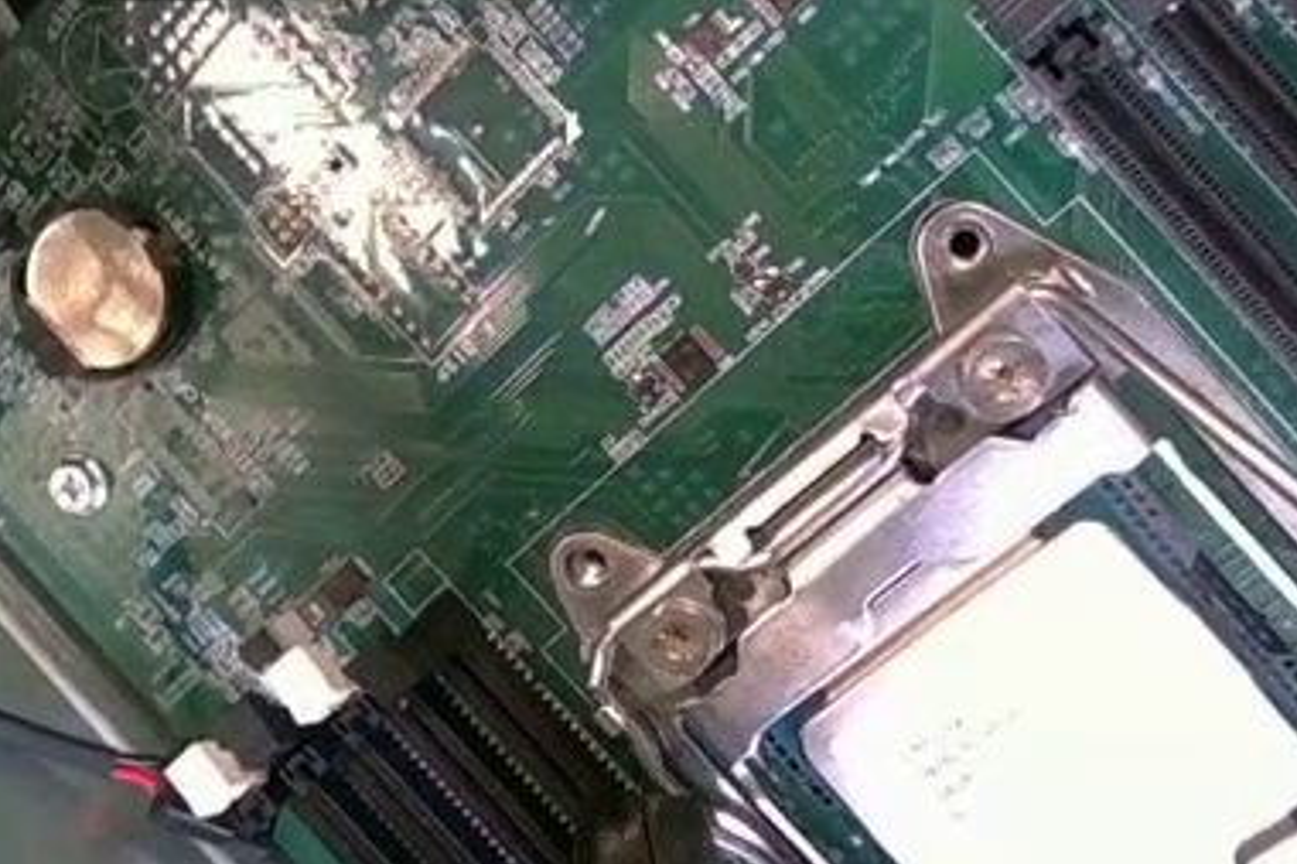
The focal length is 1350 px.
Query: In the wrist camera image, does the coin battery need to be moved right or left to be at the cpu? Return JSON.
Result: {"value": "right"}
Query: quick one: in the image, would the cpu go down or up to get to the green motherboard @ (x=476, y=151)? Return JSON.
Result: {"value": "up"}
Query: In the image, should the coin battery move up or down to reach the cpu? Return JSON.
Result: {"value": "down"}
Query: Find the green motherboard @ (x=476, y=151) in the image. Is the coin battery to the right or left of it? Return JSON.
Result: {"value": "left"}
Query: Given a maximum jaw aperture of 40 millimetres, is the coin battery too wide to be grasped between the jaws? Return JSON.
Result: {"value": false}
